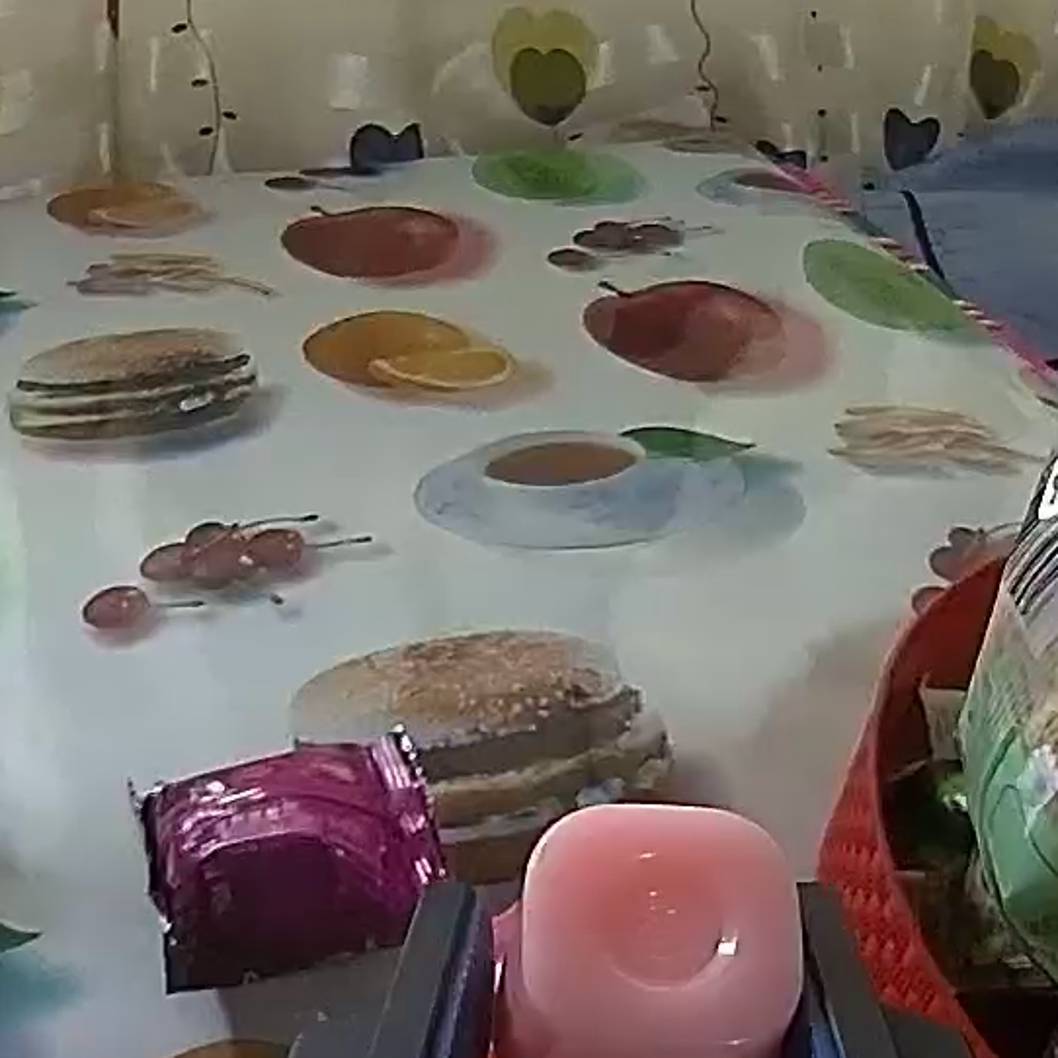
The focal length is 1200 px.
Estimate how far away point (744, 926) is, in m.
0.100
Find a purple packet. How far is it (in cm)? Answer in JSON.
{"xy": [293, 859], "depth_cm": 22.2}
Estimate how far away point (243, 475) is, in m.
0.369
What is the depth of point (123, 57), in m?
0.534
